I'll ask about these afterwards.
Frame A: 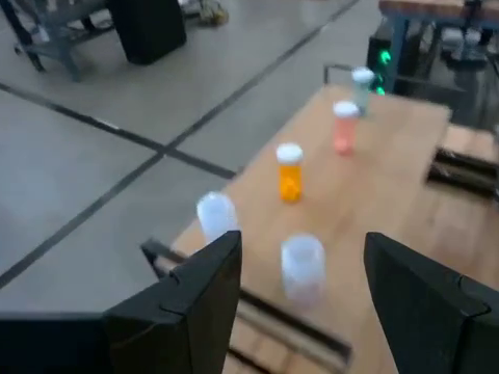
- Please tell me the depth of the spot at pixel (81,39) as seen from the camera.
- The depth is 3.34 metres.
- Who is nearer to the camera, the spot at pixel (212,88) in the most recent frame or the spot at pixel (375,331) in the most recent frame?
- The closer one is the spot at pixel (375,331) in the most recent frame.
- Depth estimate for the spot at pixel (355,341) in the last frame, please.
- Maybe 0.25 metres.
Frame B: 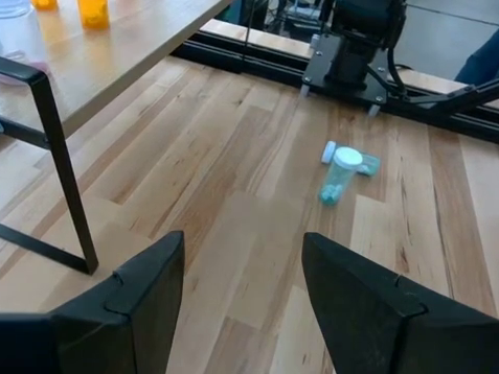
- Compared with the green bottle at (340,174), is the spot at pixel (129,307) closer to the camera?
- yes
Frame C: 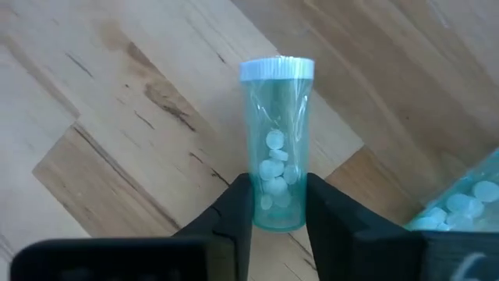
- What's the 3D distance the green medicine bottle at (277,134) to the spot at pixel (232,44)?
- Just about 0.04 metres.
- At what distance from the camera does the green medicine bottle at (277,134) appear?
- 0.09 metres from the camera.
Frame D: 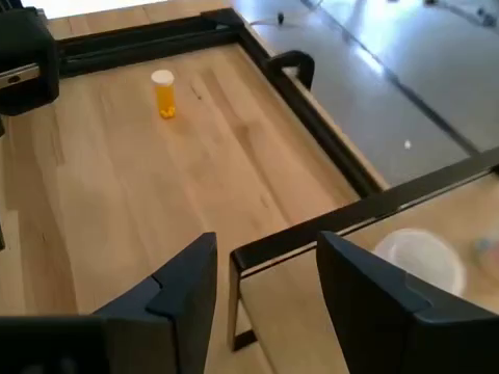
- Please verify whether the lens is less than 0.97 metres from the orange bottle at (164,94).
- yes
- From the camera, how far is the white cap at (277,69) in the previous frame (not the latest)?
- Approximately 0.09 metres.
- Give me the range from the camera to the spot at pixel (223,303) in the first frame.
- Approximately 0.08 metres.
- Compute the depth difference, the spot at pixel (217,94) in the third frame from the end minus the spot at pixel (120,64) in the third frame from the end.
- The gap is 0.27 metres.
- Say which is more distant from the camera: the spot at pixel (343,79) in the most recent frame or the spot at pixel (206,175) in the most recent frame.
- I'd go with the spot at pixel (343,79) in the most recent frame.
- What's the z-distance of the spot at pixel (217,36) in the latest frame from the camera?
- About 0.56 metres from the camera.
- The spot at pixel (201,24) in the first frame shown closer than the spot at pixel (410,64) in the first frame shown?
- no
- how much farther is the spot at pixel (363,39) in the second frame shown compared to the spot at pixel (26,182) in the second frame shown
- by 0.15 metres
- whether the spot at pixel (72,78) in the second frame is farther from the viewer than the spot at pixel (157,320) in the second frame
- yes
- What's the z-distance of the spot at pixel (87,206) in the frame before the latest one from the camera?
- Close to 0.13 metres.
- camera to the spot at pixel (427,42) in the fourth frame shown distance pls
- It's 2.26 metres away.
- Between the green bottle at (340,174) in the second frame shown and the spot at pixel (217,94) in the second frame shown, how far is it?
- Roughly 0.24 metres.
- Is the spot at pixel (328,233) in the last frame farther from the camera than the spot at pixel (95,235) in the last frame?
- no
